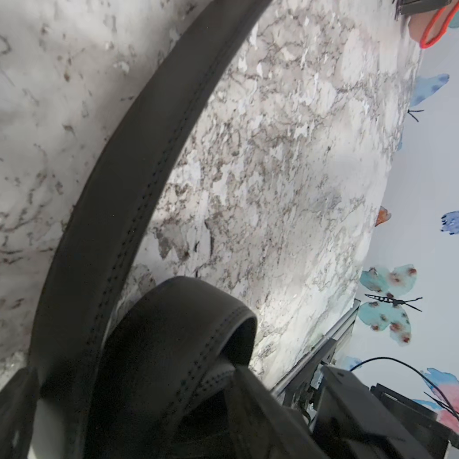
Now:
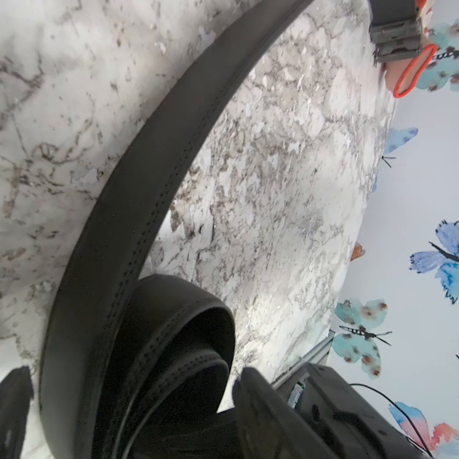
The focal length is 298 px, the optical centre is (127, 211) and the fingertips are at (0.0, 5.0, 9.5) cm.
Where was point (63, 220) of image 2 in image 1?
[27, 286]
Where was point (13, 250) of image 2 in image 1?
out of view
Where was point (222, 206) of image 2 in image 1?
[219, 217]
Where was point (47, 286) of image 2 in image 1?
[20, 355]
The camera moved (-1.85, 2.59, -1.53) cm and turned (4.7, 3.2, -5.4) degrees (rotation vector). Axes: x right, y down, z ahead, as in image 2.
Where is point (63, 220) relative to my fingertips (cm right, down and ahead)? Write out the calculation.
Match in image 1: (27, 286)
Lens distortion: small
Corrected for the turn = (27, 286) rotated by (-4.7, -3.2, 5.4) degrees = (-3, 303)
Shift in y = 303 - 220 = 83 px
Pixels from centre = 303 - 211 = 92 px
Depth = (focal length * move down - pixels from centre * move ahead) / shift = (298 * 2.59 - 92 * (-1.53)) / 83 = (771.82 - (-140.76)) / 83 = 912.58 / 83 = 11.0 cm
Right of the camera = (x - centre x) * depth / focal length = (63 - 127) * 11.0 / 298 = -2.4 cm
Down from the camera = (y - centre y) * depth / focal length = (220 - 211) * 11.0 / 298 = 0.3 cm
From the fingertips = (right, down, depth) - fingertips = (-2.4, 0.3, 11.0) - (0.0, 5.0, 9.5) = (-2.4, -4.7, 1.5) cm
Between the fingers? no
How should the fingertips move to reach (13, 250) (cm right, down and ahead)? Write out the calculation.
Match in image 1: out of view, so can't triangulate
Estimated depth ~ 10.5 cm
Right of the camera = (x - centre x) * depth / focal length = (13 - 127) * 10.5 / 298 = -4.0 cm
Down from the camera = (y - centre y) * depth / focal length = (250 - 211) * 10.5 / 298 = 1.4 cm
From the fingertips = (right, down, depth) - fingertips = (-4.0, 1.4, 10.5) - (0.0, 5.0, 9.5) = (-4.0, -3.6, 1.0) cm
Between the fingers? no
